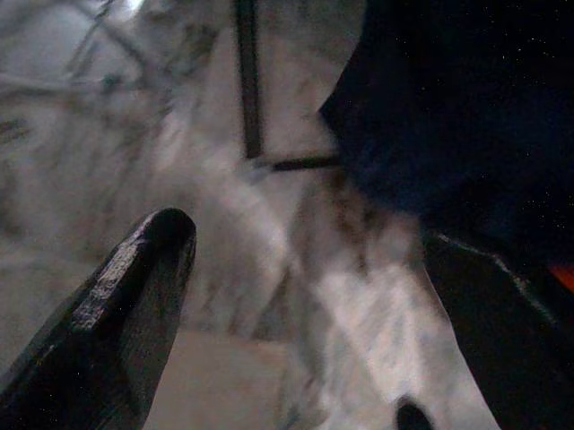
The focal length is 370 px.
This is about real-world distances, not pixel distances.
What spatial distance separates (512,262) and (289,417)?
25.68 inches

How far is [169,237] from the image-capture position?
0.08 metres

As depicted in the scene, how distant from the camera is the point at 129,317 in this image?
0.201 ft

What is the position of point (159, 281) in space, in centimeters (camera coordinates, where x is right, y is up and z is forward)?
(-2.7, -1.4, 7.4)

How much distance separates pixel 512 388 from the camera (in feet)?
0.23

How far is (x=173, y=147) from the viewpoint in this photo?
0.85 meters

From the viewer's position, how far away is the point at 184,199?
2.611 ft

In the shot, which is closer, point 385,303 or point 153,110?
point 385,303

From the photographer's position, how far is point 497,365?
0.238 ft

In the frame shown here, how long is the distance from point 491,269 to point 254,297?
2.168ft

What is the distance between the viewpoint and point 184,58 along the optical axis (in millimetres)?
965

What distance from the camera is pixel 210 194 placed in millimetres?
802

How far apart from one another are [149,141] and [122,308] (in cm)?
86.6

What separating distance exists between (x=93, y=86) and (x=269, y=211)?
54.0 centimetres

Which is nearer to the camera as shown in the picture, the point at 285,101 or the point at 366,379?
the point at 366,379

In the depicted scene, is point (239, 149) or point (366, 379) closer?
point (366, 379)

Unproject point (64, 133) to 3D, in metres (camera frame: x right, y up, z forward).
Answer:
(-0.530, 0.190, 0.849)
